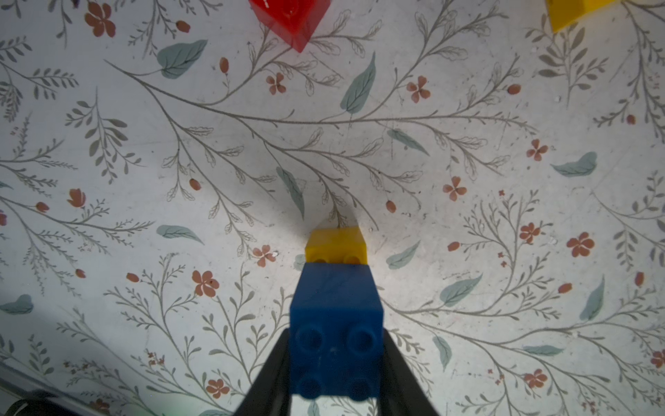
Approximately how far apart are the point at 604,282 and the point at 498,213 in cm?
8.8

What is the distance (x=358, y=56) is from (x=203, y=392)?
24.5 cm

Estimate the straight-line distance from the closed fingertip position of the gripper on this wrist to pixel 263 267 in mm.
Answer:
81

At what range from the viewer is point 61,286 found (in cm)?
16.4

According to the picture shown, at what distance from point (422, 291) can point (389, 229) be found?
0.05 meters

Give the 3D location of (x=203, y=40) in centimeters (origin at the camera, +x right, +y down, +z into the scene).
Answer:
(-7.7, -9.5, 14.0)

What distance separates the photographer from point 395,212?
6.04 inches

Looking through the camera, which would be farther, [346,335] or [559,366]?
[559,366]

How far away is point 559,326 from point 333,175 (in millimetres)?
187

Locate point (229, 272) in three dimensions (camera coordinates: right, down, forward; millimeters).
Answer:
(-71, 41, 161)

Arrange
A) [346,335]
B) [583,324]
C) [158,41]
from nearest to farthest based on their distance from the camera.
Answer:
1. [346,335]
2. [158,41]
3. [583,324]

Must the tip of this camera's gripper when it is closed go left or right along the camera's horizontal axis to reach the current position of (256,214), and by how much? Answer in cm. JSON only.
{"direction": "left", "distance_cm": 5.0}

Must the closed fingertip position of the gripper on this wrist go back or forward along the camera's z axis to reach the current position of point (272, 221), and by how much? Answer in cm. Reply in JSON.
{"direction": "forward", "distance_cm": 6.0}

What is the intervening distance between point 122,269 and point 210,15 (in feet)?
0.54

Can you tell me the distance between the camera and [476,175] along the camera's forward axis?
14.9 centimetres

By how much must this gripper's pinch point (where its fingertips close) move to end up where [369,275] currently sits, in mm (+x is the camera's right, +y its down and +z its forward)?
(17, -22, 10)

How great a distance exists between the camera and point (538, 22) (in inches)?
5.37

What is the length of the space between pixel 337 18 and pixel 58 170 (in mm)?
201

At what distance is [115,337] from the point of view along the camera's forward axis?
169 millimetres

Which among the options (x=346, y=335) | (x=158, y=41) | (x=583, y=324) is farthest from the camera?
(x=583, y=324)

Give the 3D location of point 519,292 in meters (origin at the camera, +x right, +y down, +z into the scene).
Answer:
(0.130, 0.054, 0.160)

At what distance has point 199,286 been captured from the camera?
162 millimetres

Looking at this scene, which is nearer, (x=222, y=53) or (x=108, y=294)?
(x=222, y=53)

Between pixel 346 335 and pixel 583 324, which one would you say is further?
pixel 583 324

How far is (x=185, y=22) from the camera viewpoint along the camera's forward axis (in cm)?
13.9

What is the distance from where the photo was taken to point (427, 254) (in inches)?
6.18

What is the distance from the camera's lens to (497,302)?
6.35 inches
